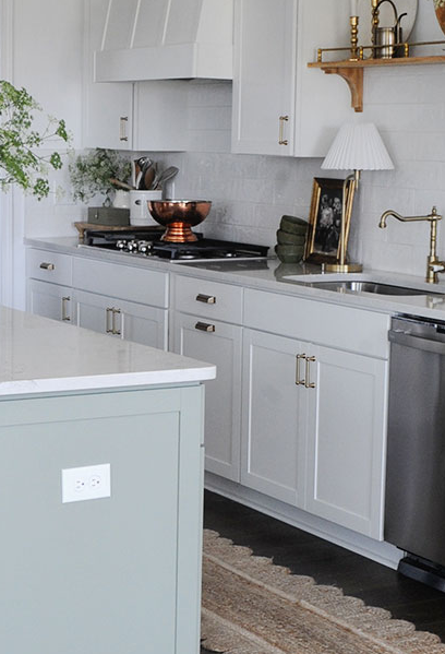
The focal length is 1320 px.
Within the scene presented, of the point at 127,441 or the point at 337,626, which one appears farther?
the point at 337,626

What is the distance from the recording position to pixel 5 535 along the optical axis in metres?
2.91

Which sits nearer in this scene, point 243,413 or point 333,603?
point 333,603

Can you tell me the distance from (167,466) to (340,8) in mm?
2864

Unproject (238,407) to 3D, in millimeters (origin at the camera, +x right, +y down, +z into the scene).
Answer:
(62, 318, 5223)

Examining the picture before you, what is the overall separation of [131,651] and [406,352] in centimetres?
162

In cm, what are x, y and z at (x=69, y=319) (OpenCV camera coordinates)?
(-75, -4, 648)

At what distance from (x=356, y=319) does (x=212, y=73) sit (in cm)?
167

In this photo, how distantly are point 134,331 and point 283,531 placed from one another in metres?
1.30

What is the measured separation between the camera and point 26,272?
22.6ft

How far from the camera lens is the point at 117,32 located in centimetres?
637

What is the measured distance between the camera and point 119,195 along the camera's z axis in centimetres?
701

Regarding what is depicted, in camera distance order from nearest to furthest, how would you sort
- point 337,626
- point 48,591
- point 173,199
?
point 48,591 → point 337,626 → point 173,199

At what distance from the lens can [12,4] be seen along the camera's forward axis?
6.72 m

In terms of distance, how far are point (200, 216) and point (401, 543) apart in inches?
88.6

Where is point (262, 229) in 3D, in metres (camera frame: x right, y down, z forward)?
(0.19, -0.45, 6.18)

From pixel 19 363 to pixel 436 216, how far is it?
90.5 inches

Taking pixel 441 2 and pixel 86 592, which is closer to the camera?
pixel 86 592

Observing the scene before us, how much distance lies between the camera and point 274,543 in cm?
484

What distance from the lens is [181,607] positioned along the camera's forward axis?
3185 millimetres

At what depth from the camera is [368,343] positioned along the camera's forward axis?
4516 millimetres

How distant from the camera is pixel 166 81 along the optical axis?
261 inches

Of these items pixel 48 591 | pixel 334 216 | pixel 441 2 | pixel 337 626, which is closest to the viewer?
pixel 48 591
